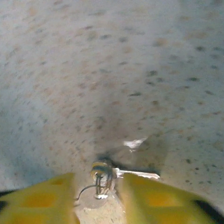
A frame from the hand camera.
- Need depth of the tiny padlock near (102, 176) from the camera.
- 10.8cm
